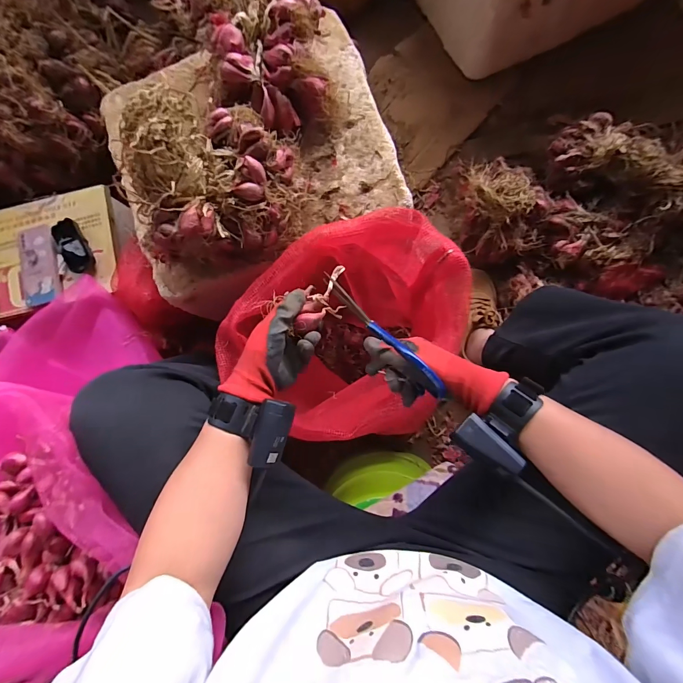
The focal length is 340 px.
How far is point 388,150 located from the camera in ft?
1.829

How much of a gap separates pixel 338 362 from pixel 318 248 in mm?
285

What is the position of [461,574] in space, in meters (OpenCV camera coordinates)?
(0.110, 0.214, 0.316)

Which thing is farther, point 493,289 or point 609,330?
point 493,289

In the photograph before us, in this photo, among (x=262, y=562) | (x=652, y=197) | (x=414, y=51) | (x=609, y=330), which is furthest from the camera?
(x=414, y=51)

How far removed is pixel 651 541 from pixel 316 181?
58.4cm

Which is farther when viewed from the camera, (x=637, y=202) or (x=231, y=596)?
(x=637, y=202)

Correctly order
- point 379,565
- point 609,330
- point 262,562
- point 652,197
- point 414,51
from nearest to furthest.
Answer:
point 379,565 → point 262,562 → point 609,330 → point 652,197 → point 414,51

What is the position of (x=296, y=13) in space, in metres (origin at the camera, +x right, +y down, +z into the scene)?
(-0.062, -0.453, 0.473)

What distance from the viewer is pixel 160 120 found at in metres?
0.418

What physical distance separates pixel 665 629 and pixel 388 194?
1.826 ft

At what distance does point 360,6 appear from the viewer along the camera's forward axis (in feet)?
2.951

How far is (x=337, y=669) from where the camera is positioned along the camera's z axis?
221 millimetres

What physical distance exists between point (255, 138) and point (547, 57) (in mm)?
861

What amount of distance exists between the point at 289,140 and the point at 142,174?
0.213 meters

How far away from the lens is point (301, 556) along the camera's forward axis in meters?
0.388

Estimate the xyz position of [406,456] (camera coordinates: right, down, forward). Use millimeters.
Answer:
(149, 265, 792)

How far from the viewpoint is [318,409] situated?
2.050 ft

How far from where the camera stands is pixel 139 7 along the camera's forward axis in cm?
94.5

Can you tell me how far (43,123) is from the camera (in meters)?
0.736

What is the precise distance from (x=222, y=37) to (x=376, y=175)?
0.925ft

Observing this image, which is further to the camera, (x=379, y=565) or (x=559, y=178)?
(x=559, y=178)

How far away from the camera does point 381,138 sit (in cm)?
56.0
